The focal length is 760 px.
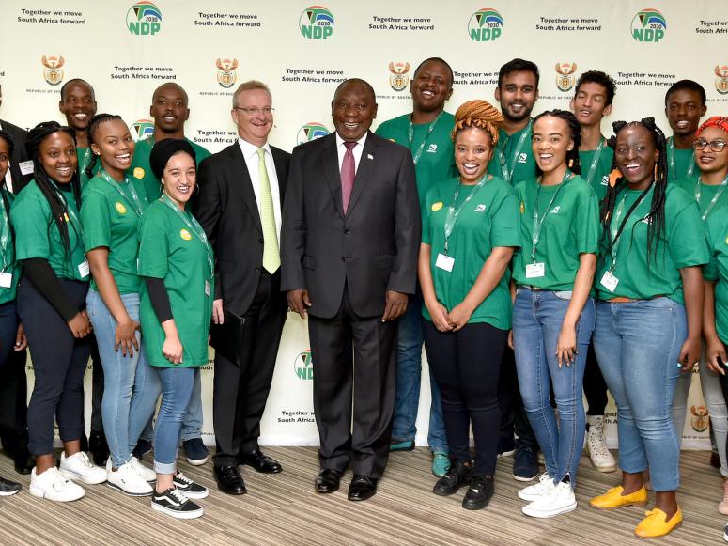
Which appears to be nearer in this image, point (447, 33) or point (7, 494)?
point (7, 494)

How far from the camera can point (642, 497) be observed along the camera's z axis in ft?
11.4

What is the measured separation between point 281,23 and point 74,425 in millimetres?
2425

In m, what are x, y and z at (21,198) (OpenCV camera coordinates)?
(-1.45, -0.31, 3.14)

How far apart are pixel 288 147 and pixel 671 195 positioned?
6.96 ft

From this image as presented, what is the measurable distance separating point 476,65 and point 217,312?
2.07 m

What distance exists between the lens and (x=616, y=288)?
10.1ft

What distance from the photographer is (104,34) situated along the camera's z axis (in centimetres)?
414

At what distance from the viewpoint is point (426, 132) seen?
388cm

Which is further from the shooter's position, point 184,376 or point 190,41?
point 190,41

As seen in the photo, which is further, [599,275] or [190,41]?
[190,41]

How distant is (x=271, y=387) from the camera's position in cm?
418

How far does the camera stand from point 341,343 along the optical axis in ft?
11.5

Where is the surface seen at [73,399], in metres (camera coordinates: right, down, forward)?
(-1.39, 0.61, 3.56)

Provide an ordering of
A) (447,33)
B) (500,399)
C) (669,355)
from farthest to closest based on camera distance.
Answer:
(447,33)
(500,399)
(669,355)

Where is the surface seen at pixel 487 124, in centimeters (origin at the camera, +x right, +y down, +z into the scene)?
(53, -64, 328)

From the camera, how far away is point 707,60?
14.5 feet

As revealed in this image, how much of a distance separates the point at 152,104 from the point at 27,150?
0.85 meters

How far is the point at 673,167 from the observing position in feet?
12.4

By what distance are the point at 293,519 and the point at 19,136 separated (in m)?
2.33

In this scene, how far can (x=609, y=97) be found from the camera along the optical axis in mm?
3780

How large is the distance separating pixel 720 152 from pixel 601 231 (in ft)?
2.18

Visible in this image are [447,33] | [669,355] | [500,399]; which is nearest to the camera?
[669,355]
